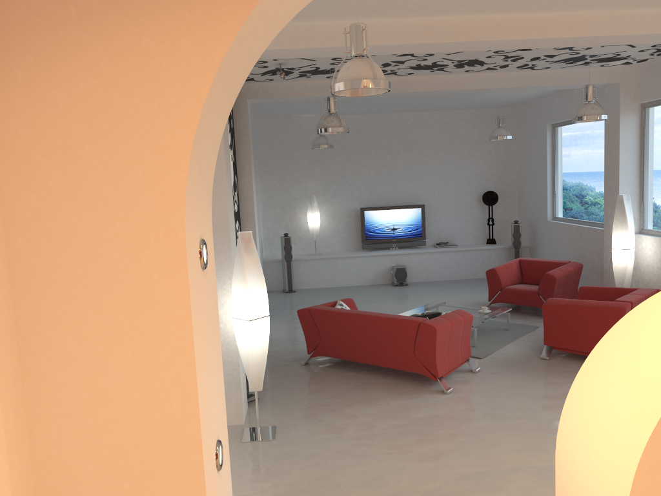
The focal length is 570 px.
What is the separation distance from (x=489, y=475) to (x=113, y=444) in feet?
10.5

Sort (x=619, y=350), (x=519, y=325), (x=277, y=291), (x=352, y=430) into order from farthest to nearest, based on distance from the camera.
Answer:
(x=277, y=291)
(x=519, y=325)
(x=352, y=430)
(x=619, y=350)

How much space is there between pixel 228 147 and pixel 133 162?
3716 millimetres

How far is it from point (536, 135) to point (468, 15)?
694 centimetres

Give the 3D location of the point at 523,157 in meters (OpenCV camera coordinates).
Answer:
(4.01, -1.87, 11.87)

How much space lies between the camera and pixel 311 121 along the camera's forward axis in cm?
1192

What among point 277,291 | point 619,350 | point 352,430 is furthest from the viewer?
point 277,291

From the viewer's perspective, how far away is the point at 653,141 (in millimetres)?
7724

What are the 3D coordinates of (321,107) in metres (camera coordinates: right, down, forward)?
(-0.16, -2.57, 10.46)

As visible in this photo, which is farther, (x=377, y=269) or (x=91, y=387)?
(x=377, y=269)

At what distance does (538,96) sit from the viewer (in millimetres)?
10496

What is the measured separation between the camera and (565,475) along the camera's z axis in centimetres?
222

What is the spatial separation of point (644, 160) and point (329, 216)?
611cm

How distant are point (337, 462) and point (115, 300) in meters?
3.24

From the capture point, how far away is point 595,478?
2.00 metres

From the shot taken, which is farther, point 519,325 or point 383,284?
point 383,284

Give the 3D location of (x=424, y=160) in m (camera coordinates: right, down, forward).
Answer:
(1.99, -1.85, 12.14)

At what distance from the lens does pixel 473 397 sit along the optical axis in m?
5.58

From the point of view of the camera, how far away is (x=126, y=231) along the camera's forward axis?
5.33ft

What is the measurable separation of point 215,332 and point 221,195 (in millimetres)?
3053

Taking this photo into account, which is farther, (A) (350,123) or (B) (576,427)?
(A) (350,123)

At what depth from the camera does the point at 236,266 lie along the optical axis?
15.8 ft

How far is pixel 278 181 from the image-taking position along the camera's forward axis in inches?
473
